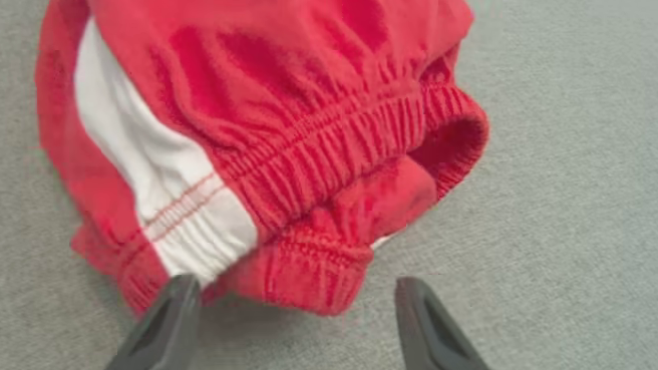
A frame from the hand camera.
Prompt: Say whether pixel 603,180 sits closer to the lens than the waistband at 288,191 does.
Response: No.

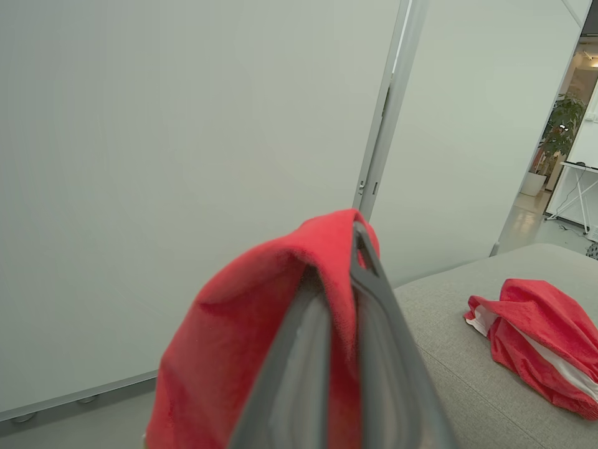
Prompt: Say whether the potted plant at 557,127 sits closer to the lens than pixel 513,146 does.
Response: No.

